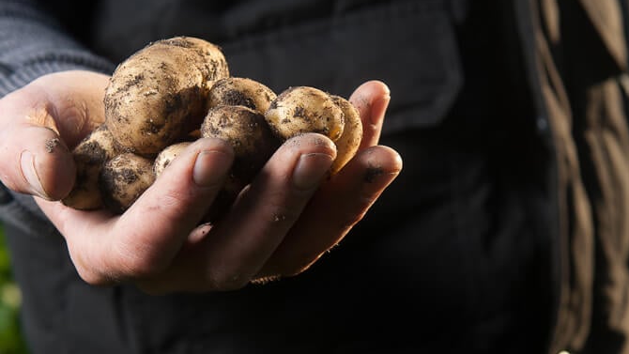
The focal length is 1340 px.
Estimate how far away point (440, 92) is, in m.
0.703
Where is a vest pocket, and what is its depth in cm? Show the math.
Pixel: (363, 57)
Edge pixels: (222, 48), (459, 63)
Span in the image = sqrt((459 - 222)^2 + (63 - 48)^2) = 237 px
Physical span: about 12.0 cm
Depth = focal length * physical span / span in the image = 1340 * 12.0 / 237 = 67.8 cm
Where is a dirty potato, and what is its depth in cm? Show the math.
Pixel: (159, 95)
Edge pixels: (115, 143), (211, 46)
Span in the image = sqrt((211 - 115)^2 + (143 - 46)^2) = 136 px
Physical span: about 5.6 cm
Depth = focal length * physical span / span in the image = 1340 * 5.6 / 136 = 55.2 cm
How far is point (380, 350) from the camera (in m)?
0.724
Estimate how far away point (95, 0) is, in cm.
71.9
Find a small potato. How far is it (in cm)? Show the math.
Pixel: (90, 168)
Edge pixels: (79, 208), (102, 124)
Span in the image = sqrt((102 - 79)^2 + (208 - 124)^2) = 87 px
Physical span: about 3.6 cm
Depth = focal length * physical span / span in the image = 1340 * 3.6 / 87 = 55.4 cm
